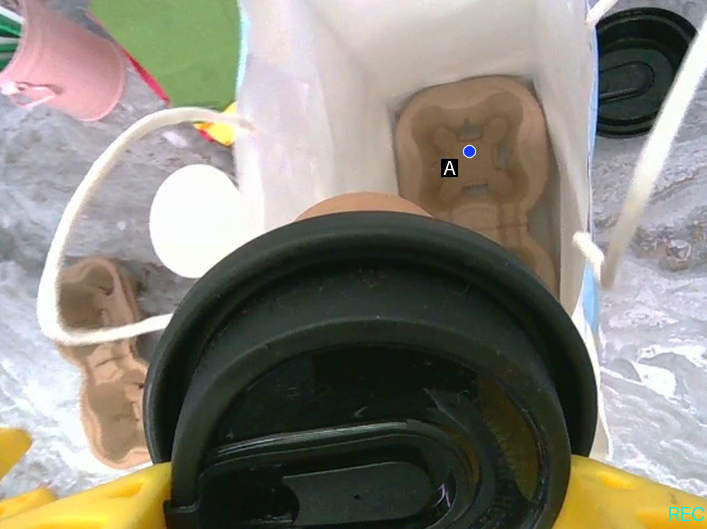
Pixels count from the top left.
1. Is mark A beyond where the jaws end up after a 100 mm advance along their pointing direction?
Yes.
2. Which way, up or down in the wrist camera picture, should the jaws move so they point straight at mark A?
Up.
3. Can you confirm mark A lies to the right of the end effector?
Yes.
